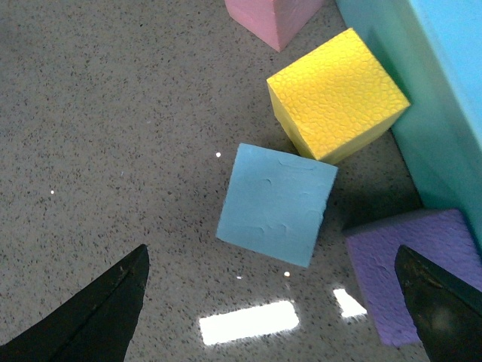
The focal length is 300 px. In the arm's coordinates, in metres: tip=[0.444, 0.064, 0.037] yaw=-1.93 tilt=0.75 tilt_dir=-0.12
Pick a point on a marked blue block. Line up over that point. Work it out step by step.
Marked blue block: pixel (279, 191)
Where the gripper would land: (282, 250)
Offset right in the picture ≈ -0.001 m
Offset up in the picture ≈ 0.034 m
Picture right, in the arm's axes = (cos(yaw), sin(yaw)) = (cos(-1.93), sin(-1.93)) = (-0.352, -0.936)
Picture up, in the arm's axes = (-sin(yaw), cos(yaw)) = (0.936, -0.352)
Move = offset right * picture right + offset up * picture up = -0.001 * (-0.352, -0.936) + 0.034 * (0.936, -0.352) = (0.032, -0.011) m
Target = tip + move = (0.444, 0.064) + (0.032, -0.011) = (0.476, 0.053) m
Distance to move = sqrt(0.032^2 + (-0.011)^2) = 0.034 m
Lined up already (within 0.02 m)? 0.034 >= 0.02, so no
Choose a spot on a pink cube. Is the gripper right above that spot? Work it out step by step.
Pink cube: pixel (275, 20)
Where the gripper would land: (282, 250)
Offset right in the picture ≈ -0.003 m
Offset up in the picture ≈ 0.153 m
Picture right, in the arm's axes = (cos(yaw), sin(yaw)) = (cos(-1.93), sin(-1.93)) = (-0.352, -0.936)
Picture up, in the arm's axes = (-sin(yaw), cos(yaw)) = (0.936, -0.352)
Move = offset right * picture right + offset up * picture up = -0.003 * (-0.352, -0.936) + 0.153 * (0.936, -0.352) = (0.144, -0.051) m
Target = tip + move = (0.444, 0.064) + (0.144, -0.051) = (0.588, 0.013) m
Distance to move = sqrt(0.144^2 + (-0.051)^2) = 0.153 m
Lined up (within 0.02 m)? 0.153 >= 0.02, so no
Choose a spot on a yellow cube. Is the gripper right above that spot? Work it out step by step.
Yellow cube: pixel (335, 99)
Where the gripper would land: (282, 250)
Offset right in the picture ≈ 0.032 m
Offset up in the picture ≈ 0.083 m
Picture right, in the arm's axes = (cos(yaw), sin(yaw)) = (cos(-1.93), sin(-1.93)) = (-0.352, -0.936)
Picture up, in the arm's axes = (-sin(yaw), cos(yaw)) = (0.936, -0.352)
Move = offset right * picture right + offset up * picture up = 0.032 * (-0.352, -0.936) + 0.083 * (0.936, -0.352) = (0.066, -0.059) m
Target = tip + move = (0.444, 0.064) + (0.066, -0.059) = (0.510, 0.005) m
Distance to move = sqrt(0.066^2 + (-0.059)^2) = 0.089 m
Lined up (within 0.02 m)? 0.089 >= 0.02, so no
